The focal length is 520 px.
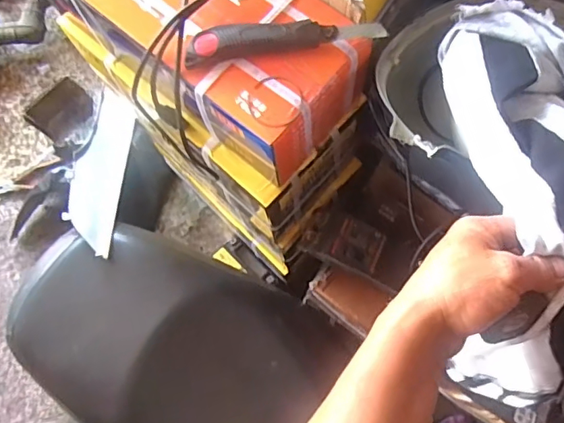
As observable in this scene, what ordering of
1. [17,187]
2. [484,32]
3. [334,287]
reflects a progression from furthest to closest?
1. [17,187]
2. [334,287]
3. [484,32]

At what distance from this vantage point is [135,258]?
88.1 cm

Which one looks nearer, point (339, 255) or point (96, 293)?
point (339, 255)

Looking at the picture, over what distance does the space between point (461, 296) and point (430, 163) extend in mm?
201

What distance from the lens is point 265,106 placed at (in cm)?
51.0

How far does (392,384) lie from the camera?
0.307 meters

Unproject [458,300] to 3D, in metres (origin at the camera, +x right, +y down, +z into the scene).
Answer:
(0.110, 0.055, 0.326)

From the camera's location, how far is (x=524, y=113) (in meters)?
0.434

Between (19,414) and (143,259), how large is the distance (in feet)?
1.775

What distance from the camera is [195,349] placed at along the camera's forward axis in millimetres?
846

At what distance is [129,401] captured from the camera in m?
0.823

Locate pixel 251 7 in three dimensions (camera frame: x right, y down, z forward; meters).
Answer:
(-0.031, -0.216, 0.544)

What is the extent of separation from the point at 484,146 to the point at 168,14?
0.344 meters

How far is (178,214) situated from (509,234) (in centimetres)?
96.7

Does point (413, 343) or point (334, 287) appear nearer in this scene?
point (413, 343)

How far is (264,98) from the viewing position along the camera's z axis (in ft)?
1.677

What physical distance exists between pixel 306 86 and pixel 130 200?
0.771 m

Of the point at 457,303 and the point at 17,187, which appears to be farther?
the point at 17,187

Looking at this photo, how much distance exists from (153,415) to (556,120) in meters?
0.696

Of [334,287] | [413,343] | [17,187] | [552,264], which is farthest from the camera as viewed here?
[17,187]

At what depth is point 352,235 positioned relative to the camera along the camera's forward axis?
738 mm

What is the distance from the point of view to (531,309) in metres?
0.361

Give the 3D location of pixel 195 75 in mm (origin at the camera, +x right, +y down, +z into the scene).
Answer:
(-87, -138, 527)
